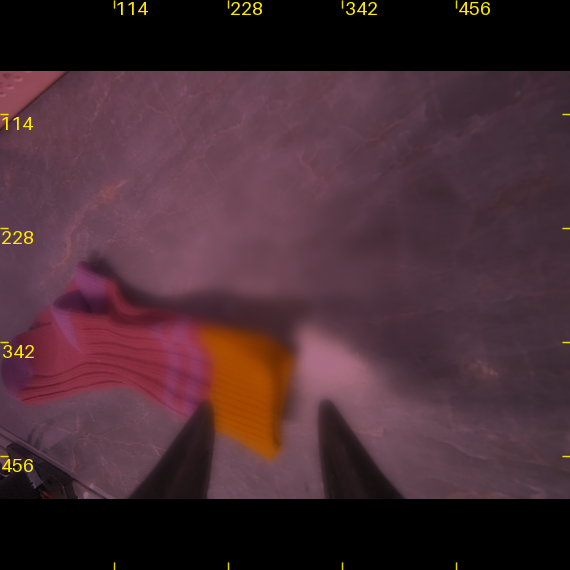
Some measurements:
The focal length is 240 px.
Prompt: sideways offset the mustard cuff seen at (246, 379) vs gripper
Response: Left: 0.4 inches.

